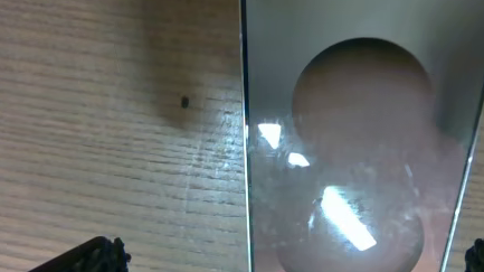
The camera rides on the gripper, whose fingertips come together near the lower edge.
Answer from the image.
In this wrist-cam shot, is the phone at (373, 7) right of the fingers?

yes

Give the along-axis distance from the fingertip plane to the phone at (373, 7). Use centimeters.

Something like 4.1 centimeters.

